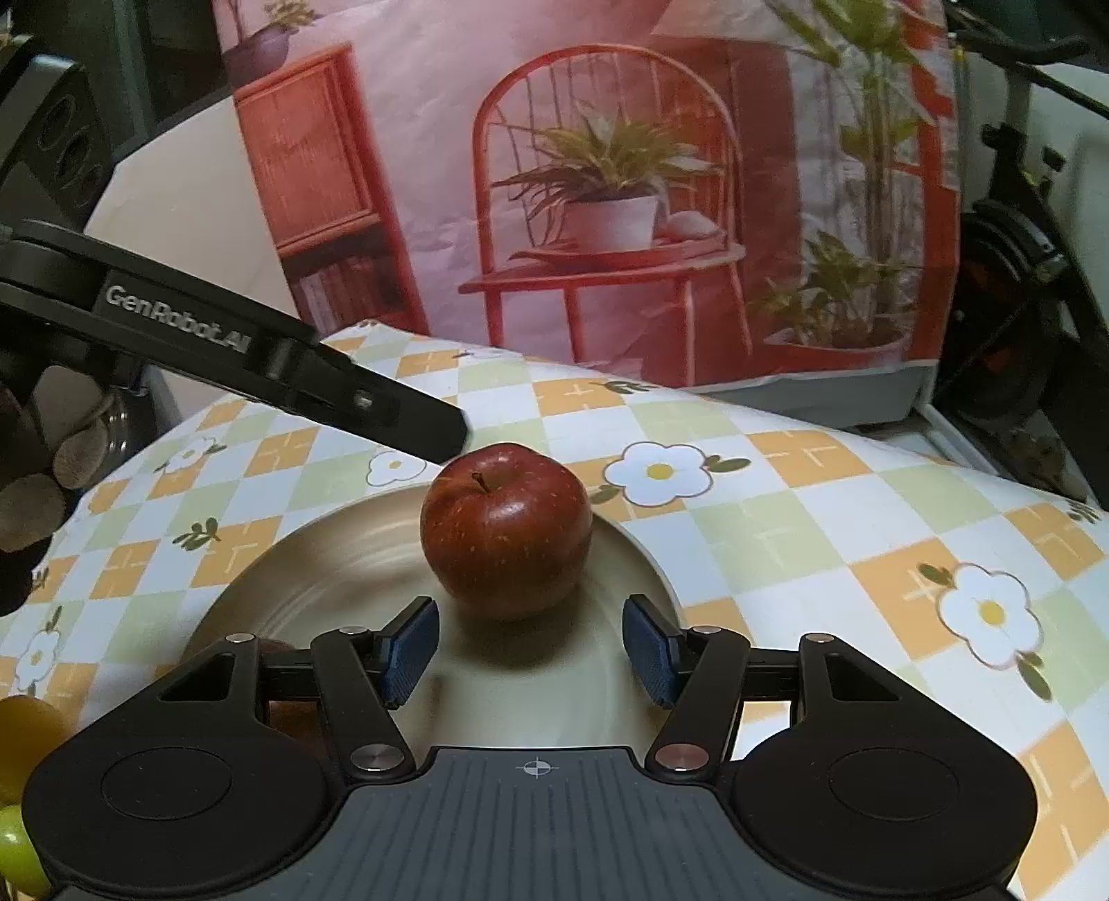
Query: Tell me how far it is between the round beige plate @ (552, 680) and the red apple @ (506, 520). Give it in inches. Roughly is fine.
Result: About 2 in, straight-line.
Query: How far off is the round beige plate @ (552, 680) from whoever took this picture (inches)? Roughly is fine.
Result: I'd estimate 7 in.
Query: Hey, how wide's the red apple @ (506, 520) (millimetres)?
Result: My estimate is 57 mm.
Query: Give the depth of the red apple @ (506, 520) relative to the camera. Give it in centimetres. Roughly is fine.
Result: It's roughly 16 cm from the lens.
